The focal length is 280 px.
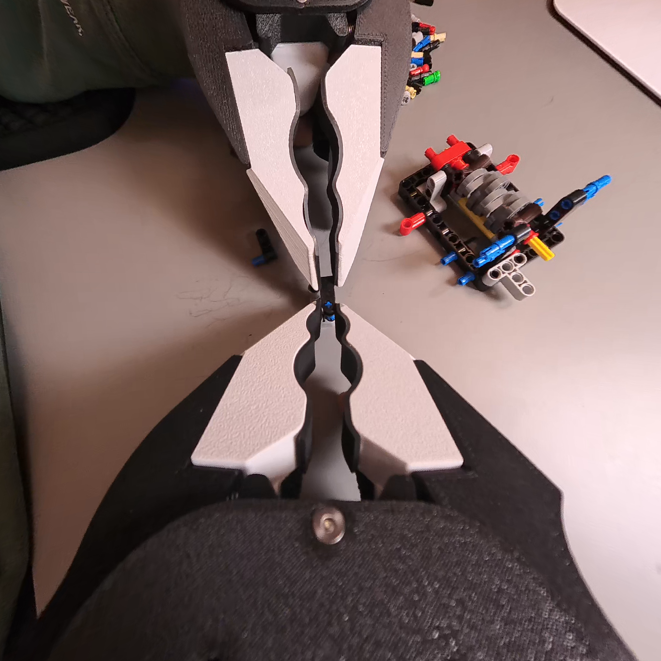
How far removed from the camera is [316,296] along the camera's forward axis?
0.577 feet

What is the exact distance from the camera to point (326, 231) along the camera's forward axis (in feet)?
0.62

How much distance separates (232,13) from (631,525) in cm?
27.5

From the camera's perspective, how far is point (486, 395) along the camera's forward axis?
15.0cm

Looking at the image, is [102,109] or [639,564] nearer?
[639,564]

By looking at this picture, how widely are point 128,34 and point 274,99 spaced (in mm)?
167

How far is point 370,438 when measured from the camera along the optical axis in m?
0.07

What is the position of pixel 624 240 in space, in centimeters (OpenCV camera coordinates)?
(17.3, -5.3, 16.3)

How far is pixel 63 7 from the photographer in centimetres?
17.7

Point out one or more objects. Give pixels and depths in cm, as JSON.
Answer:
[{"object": "table", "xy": [536, 393], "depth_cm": 14.7}]

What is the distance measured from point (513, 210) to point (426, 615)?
16.8cm

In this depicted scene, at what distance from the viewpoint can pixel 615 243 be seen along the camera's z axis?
163 millimetres

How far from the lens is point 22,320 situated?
0.652ft

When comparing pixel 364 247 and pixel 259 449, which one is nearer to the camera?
pixel 259 449

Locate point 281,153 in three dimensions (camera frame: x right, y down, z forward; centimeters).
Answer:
(-2.1, -7.8, 12.2)

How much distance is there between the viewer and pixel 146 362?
179 millimetres

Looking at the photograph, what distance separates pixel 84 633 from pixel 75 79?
0.34 meters

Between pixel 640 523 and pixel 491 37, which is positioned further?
pixel 491 37
